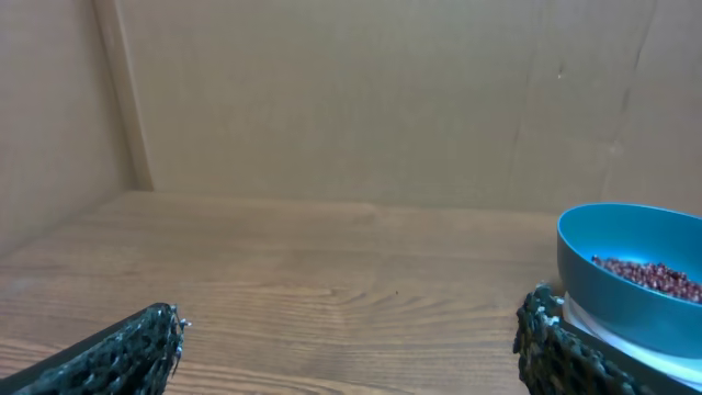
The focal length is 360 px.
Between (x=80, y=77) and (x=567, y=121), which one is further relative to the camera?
(x=80, y=77)

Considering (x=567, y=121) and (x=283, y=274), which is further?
(x=567, y=121)

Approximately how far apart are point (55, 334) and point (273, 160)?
38.2 centimetres

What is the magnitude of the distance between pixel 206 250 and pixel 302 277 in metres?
0.156

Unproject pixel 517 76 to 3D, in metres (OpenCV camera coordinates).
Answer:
(0.243, -0.182, 0.524)

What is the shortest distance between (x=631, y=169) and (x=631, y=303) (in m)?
0.391

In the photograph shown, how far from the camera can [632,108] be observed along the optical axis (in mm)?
519

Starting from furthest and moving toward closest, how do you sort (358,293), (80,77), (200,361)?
(80,77), (358,293), (200,361)

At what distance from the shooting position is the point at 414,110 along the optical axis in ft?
1.855

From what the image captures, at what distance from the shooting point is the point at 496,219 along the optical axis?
1.836 ft

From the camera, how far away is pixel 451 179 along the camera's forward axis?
23.66 inches

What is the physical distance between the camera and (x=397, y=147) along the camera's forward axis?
593 mm

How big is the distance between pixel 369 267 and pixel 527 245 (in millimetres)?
224

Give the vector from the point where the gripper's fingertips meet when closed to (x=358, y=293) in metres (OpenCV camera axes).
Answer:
(0.007, 0.073, 0.309)

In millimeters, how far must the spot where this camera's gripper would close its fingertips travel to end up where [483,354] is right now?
278

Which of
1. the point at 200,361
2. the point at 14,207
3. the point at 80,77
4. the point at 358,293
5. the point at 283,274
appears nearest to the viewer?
the point at 200,361

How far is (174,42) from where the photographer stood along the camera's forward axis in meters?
0.578

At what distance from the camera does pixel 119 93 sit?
62.9 cm

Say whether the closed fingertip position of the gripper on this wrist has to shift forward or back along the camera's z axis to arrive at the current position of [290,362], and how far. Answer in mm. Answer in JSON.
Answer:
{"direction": "forward", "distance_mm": 224}

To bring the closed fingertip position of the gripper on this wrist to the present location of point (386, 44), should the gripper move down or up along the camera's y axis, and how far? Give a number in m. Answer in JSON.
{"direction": "up", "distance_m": 0.265}

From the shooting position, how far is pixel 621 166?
55.3cm

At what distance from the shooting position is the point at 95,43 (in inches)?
23.40

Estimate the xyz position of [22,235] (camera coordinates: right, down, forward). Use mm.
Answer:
(-482, 53, 514)

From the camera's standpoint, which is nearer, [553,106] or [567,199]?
[553,106]

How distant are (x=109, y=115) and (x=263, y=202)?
12.61 inches

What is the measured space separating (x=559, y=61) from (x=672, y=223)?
0.893 ft

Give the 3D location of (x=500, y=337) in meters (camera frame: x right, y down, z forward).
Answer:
(0.142, 0.133, 0.340)
